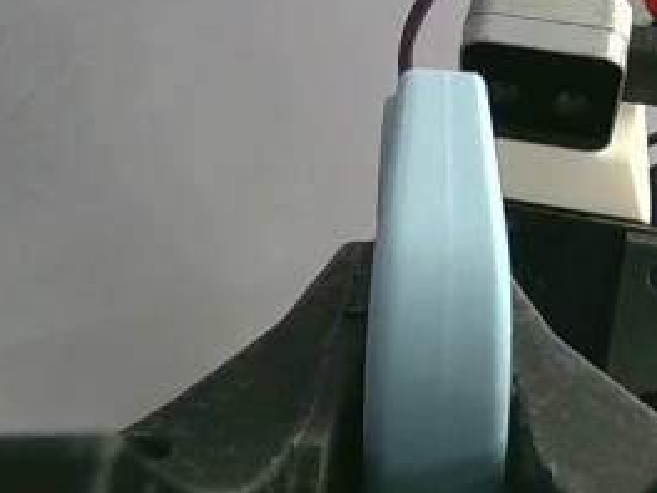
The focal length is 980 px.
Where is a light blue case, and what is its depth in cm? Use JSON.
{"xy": [439, 280], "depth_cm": 9.0}
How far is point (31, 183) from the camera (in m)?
0.71
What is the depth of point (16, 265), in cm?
73.7
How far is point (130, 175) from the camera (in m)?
0.73
